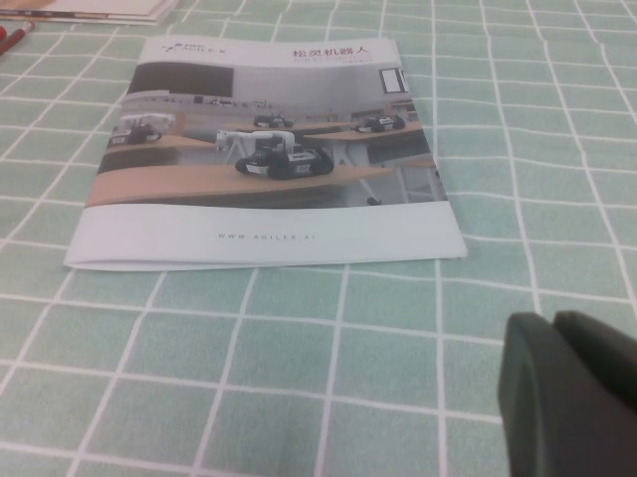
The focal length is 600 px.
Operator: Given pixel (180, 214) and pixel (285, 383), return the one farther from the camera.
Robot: pixel (180, 214)
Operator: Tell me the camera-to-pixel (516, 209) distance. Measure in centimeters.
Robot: 35cm
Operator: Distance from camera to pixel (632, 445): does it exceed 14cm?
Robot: no
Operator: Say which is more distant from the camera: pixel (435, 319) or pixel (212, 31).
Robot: pixel (212, 31)
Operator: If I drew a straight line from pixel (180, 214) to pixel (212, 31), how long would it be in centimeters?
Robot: 27cm
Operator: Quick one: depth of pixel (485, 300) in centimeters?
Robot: 30cm
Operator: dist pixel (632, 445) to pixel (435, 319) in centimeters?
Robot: 23cm
